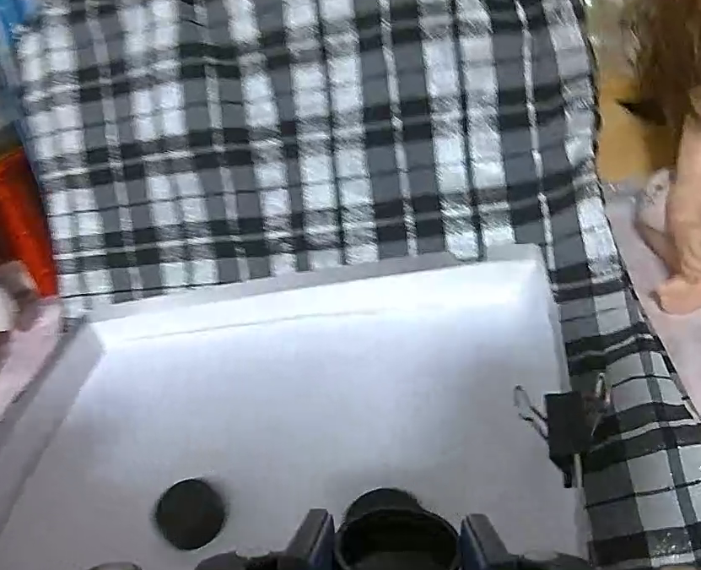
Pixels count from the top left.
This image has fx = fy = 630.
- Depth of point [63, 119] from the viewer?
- 0.415 m
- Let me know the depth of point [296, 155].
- 0.406 m
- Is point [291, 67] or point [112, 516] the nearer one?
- Point [112, 516]
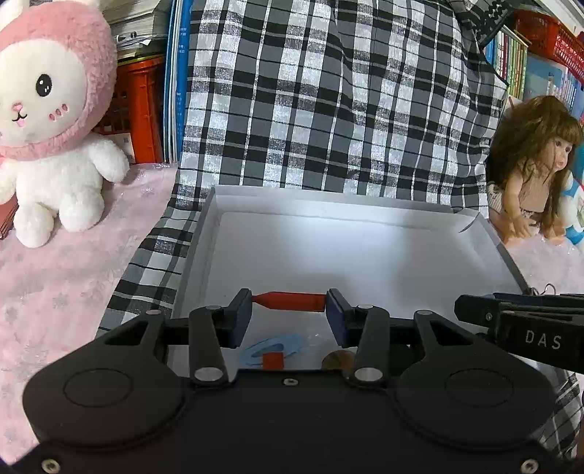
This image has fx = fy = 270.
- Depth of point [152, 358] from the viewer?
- 0.060 m
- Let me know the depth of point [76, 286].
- 0.172 m
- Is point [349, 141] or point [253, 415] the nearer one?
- Point [253, 415]
